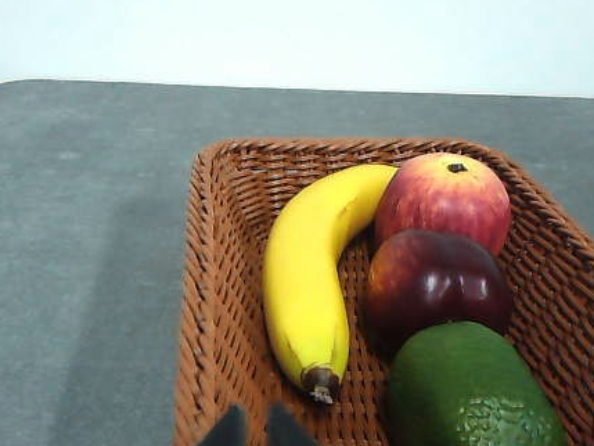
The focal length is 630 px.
Query: Compute the lateral displacement of the dark purple fruit located at (436, 284) from the center of the fingertips. I need it in inches. Just the number. Use signs: + is right.
Result: 3.0
Query: In this picture, the wicker basket located at (220, 341) is left of the gripper or right?
Result: left
Query: How far does the hand need to go straight ahead to be even with the wicker basket located at (220, 341)? I need it in inches. Just the number.
Result: 4.6
Query: Is the banana located at (309, 279) to the gripper's left or to its right?
Result: right
Query: For alignment with the red apple located at (443, 197), would you move the gripper left or right?
Result: right
